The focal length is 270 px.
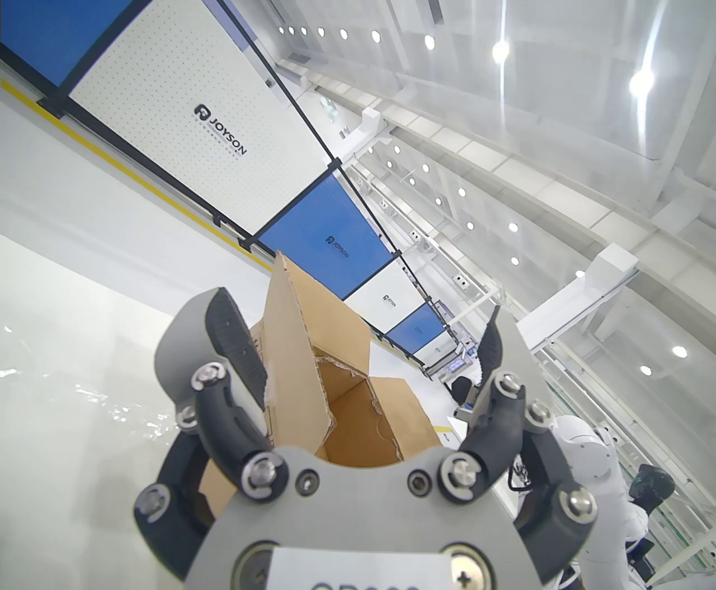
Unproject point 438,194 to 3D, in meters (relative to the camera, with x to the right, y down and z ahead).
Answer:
(2.406, -3.294, 8.675)

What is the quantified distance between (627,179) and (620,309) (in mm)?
3240

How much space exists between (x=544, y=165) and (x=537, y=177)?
0.319 meters

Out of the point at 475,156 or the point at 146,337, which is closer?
the point at 146,337

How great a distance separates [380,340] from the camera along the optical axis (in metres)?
4.708

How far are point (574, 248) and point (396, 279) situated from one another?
5174mm

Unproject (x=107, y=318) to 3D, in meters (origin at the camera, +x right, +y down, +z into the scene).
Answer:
(-0.359, 0.032, 0.353)

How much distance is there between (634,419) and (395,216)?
351.82 inches

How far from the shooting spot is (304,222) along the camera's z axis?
2599mm

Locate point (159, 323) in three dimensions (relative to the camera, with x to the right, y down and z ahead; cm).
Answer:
(-33.4, 4.6, 41.9)

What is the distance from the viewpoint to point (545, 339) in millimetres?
5961

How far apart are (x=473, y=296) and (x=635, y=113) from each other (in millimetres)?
5243

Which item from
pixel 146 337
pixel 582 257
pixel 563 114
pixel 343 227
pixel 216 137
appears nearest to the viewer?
pixel 146 337

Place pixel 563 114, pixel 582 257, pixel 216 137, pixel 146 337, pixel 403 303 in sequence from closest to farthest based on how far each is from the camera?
pixel 146 337
pixel 216 137
pixel 403 303
pixel 563 114
pixel 582 257

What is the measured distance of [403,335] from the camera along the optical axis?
4930mm

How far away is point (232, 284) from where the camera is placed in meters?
1.908

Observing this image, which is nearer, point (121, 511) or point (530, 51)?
point (121, 511)

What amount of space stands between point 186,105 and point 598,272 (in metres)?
7.090

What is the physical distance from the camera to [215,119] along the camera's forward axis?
176.4 cm

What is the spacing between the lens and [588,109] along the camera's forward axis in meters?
4.607

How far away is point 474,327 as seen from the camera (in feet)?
25.548

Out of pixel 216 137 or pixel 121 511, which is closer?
pixel 121 511

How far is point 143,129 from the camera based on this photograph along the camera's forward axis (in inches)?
63.94
